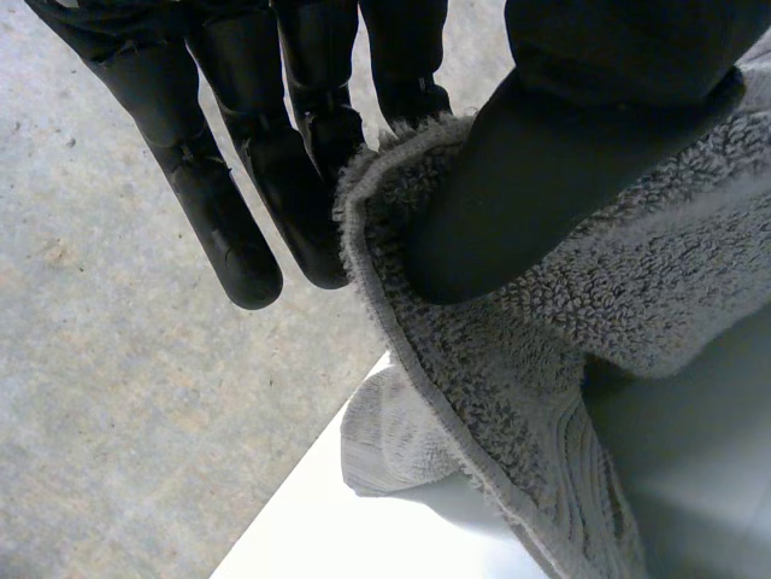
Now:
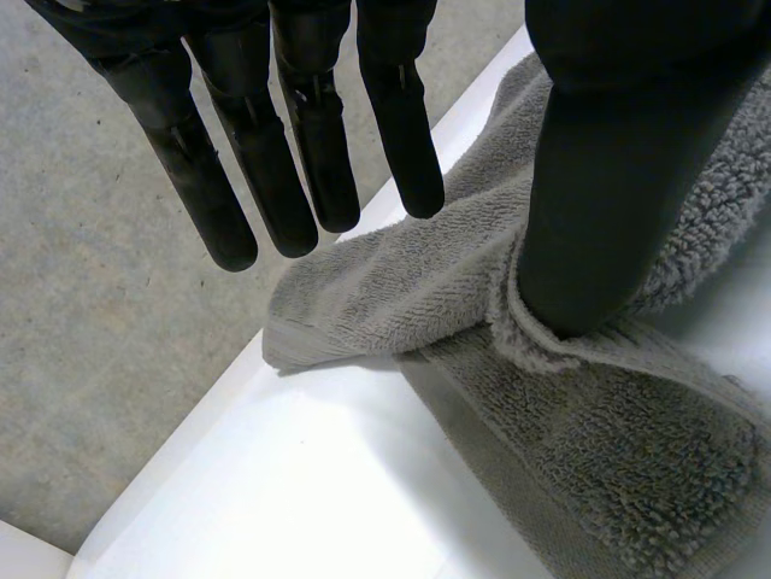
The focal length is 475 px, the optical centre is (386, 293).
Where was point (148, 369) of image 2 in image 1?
[220, 470]
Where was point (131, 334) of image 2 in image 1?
[204, 436]
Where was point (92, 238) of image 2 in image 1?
[171, 344]
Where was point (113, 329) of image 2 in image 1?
[188, 432]
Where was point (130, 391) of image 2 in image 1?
[202, 493]
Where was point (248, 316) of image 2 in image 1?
[315, 413]
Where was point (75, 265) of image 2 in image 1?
[155, 371]
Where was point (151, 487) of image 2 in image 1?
out of view
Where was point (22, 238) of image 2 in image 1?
[109, 347]
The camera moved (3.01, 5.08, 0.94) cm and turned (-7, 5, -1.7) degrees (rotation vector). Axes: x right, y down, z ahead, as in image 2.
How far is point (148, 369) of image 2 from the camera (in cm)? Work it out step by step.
In image 1: (220, 470)
Lens distortion: small
Without the rotation = (220, 470) rotated by (7, -5, 1.7) degrees = (175, 406)
Parallax in y = 406 − 369 = 37 px
Pixels from centre = 406 − 293 = 113 px
Depth = (focal length × move down − pixels from centre × move ahead) / parallax = (475 × 5.08 − 113 × 0.94) / 37 = (2413 − 106.22) / 37 = 2306.78 / 37 = 62.3 cm
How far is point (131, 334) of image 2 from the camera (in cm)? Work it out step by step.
In image 1: (204, 436)
Lens distortion: small
Without the rotation = (204, 436) rotated by (7, -5, 1.7) degrees = (157, 373)
Parallax in y = 373 − 334 = 39 px
Pixels from centre = 373 − 293 = 80 px
Depth = (focal length × move down − pixels from centre × move ahead) / parallax = (475 × 5.08 − 80 × 0.94) / 39 = (2413 − 75.2) / 39 = 2337.8 / 39 = 59.9 cm
